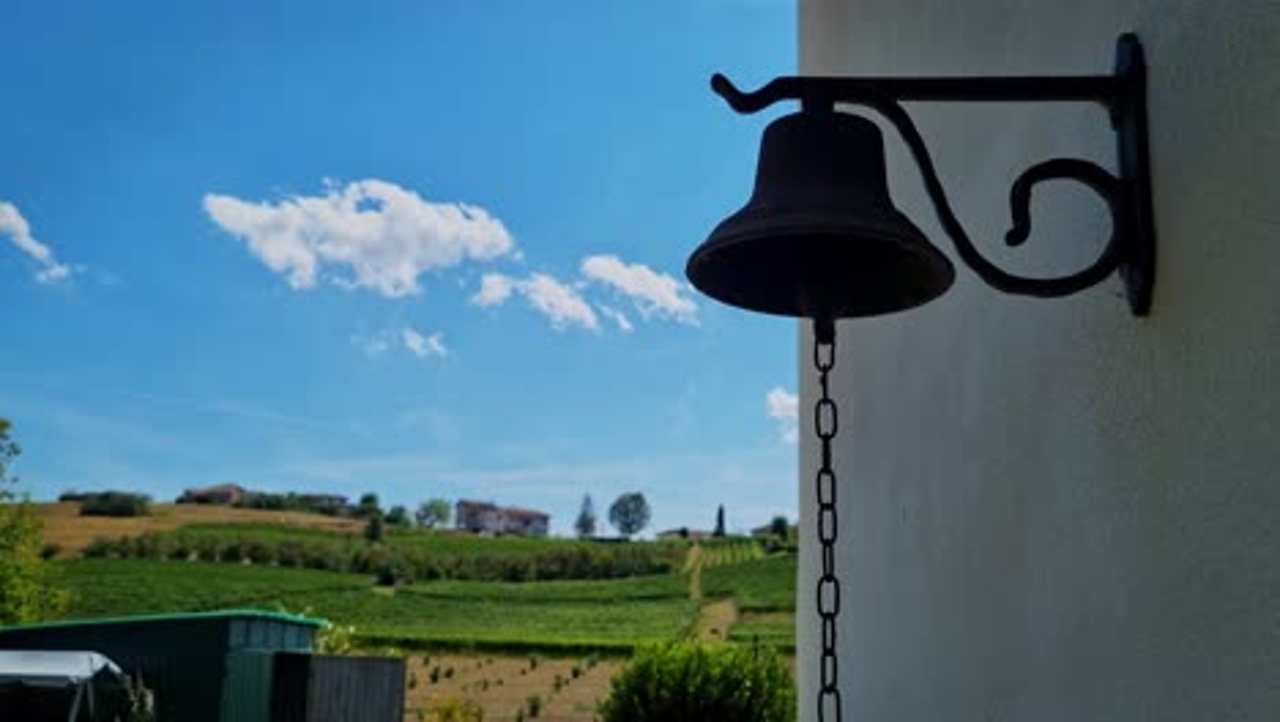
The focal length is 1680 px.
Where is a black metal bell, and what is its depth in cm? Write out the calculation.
Pixel: (821, 231)
Opposite edges: (720, 225), (950, 263)
Apparent size = sqrt((950 - 720)^2 + (263 - 225)^2) = 233 px
True size: about 15.2 cm
Depth = focal length * true size / apparent size = 1680 * 15.2 / 233 = 109.6 cm
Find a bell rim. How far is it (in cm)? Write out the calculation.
Pixel: (830, 231)
Opposite edges: (685, 269), (953, 266)
Apparent size = sqrt((953 - 685)^2 + (269 - 266)^2) = 268 px
True size: about 17.2 cm
Depth = focal length * true size / apparent size = 1680 * 17.2 / 268 = 107.8 cm
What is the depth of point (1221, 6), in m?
0.882
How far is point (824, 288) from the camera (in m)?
1.257
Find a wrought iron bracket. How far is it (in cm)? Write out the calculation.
Pixel: (1013, 88)
Opposite edges: (712, 77), (1150, 209)
Apparent size = sqrt((1150 - 712)^2 + (209 - 77)^2) = 457 px
True size: about 26.2 cm
Depth = focal length * true size / apparent size = 1680 * 26.2 / 457 = 96.3 cm
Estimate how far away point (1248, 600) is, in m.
0.850
